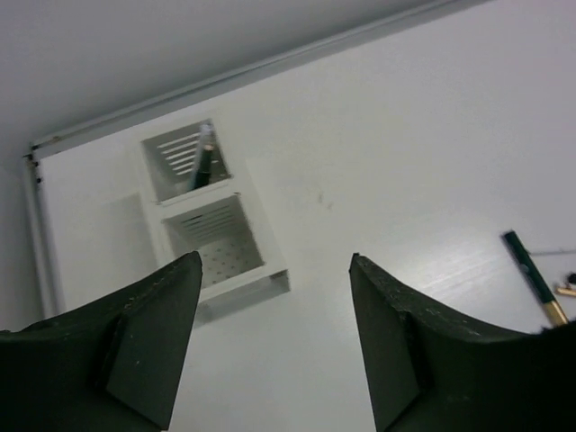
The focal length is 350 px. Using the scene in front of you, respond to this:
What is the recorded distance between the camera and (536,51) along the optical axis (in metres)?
0.542

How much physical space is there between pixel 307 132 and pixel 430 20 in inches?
11.82

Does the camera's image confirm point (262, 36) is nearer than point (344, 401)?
No

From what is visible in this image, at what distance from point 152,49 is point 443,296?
20.15 inches

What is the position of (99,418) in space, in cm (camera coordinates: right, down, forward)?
(-4.1, 4.3, 7.5)

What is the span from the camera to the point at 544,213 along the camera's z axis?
45.0 cm

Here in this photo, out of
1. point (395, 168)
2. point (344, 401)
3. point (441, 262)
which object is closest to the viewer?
point (344, 401)

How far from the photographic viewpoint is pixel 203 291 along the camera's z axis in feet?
0.991

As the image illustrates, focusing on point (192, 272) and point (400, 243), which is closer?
point (192, 272)

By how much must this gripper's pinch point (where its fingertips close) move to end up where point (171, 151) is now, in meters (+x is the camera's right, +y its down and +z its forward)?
(-0.127, -0.091, 0.242)

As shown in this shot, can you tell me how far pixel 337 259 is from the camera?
441 millimetres

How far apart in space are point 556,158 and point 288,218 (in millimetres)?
375

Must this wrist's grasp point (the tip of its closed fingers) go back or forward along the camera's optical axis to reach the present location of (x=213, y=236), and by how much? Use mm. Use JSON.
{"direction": "forward", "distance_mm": 261}

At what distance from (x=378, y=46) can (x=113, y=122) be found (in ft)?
1.418

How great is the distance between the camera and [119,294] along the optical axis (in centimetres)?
9.8

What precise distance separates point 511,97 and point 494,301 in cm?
30.5

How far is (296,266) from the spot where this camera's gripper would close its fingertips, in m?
0.294

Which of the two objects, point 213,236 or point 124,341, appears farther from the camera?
point 213,236

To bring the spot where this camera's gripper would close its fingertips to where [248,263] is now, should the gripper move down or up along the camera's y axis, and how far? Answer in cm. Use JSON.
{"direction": "down", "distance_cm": 3.7}

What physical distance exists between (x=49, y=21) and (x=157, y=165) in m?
0.230

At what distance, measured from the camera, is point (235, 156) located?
13.75 inches

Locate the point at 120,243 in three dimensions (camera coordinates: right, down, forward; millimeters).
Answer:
(-224, 35, 459)

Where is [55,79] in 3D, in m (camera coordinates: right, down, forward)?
(-0.327, -0.190, 0.483)

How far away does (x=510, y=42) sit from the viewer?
1.806 ft

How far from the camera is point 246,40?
0.546 m

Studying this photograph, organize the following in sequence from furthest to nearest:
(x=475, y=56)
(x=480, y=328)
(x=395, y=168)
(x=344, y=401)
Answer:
(x=475, y=56)
(x=395, y=168)
(x=344, y=401)
(x=480, y=328)

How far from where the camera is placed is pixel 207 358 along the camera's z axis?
406 millimetres
